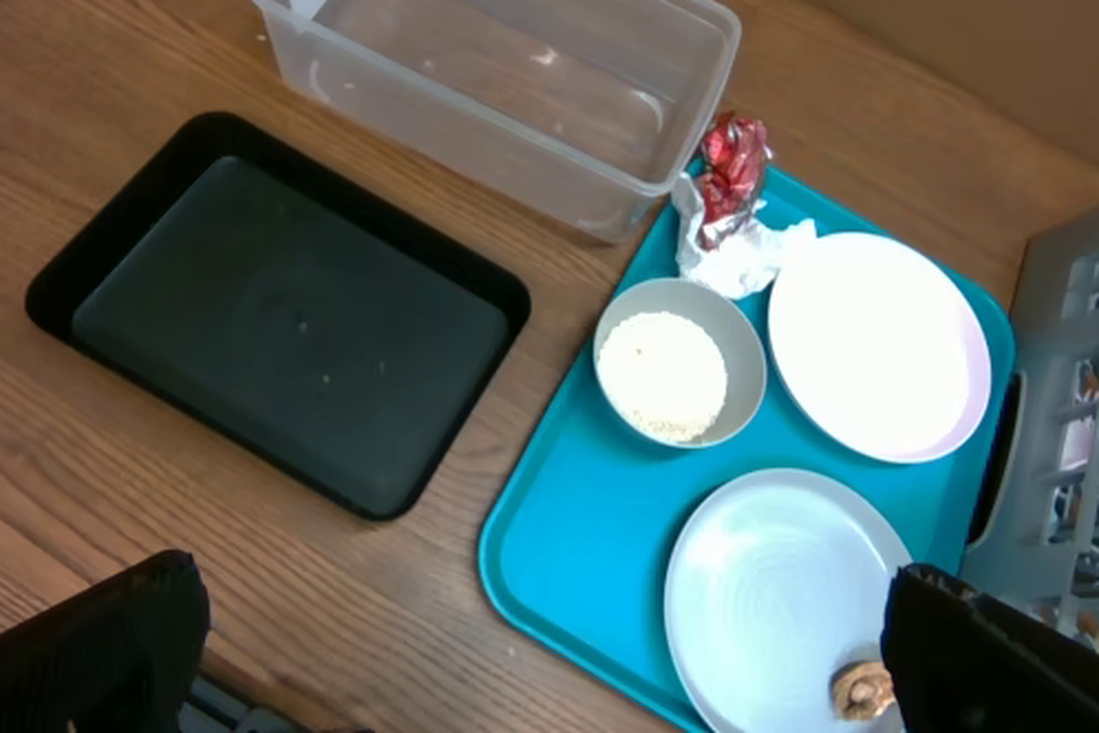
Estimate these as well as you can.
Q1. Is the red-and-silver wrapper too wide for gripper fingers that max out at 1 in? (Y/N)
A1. Y.

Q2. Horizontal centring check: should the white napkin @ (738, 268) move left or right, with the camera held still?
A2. left

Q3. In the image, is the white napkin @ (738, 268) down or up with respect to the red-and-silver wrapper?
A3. down

